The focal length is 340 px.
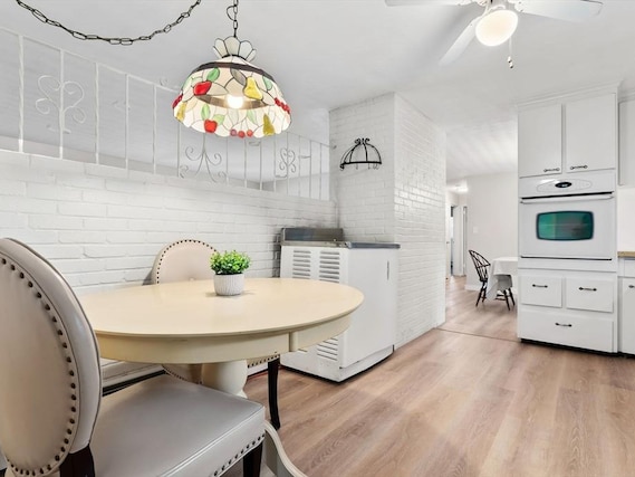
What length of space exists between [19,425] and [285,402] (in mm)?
1520

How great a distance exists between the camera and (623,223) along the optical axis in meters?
3.27

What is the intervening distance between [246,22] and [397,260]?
6.80 feet

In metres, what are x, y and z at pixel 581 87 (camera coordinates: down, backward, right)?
(-1.32, -2.94, 2.33)

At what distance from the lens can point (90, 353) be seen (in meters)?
0.68

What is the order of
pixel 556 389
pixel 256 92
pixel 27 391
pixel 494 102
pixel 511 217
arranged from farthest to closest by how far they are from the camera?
pixel 511 217, pixel 494 102, pixel 556 389, pixel 256 92, pixel 27 391

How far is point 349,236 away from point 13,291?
285 centimetres

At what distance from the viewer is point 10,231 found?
1534mm

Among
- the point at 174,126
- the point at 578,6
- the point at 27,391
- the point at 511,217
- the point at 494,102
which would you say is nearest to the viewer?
the point at 27,391

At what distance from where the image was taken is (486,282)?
18.1 feet

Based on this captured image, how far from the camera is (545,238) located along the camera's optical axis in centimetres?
316

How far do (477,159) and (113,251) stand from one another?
554 centimetres

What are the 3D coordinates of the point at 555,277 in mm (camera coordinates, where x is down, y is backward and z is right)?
(361, -3095, 2197)

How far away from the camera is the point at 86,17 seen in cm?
204

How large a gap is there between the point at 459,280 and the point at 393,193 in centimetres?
580

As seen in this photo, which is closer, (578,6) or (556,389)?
(578,6)

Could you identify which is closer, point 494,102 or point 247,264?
point 247,264

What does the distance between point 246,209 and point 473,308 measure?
3.82 m

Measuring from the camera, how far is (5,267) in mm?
680

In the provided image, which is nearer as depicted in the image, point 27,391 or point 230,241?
point 27,391

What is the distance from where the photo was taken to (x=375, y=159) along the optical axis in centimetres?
322

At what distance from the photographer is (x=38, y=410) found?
2.28 ft

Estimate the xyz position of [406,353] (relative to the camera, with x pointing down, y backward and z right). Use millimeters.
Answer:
(1009, -2958, 785)
